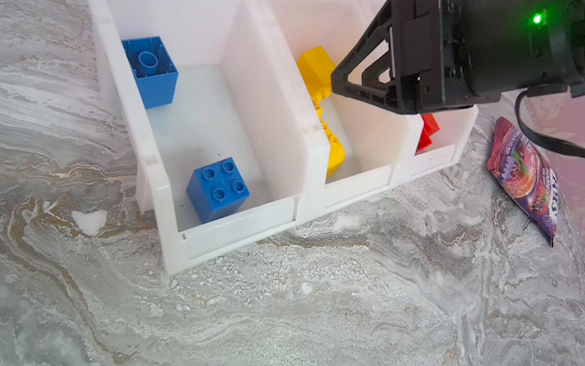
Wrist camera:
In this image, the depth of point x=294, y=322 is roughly 26.7 cm.
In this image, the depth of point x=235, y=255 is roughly 26.6 cm.
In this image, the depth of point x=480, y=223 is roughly 43.1 cm.
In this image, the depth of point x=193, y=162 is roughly 27.9 cm.
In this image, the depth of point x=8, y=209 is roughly 21.2 cm.
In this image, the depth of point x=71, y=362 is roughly 19.5 cm.
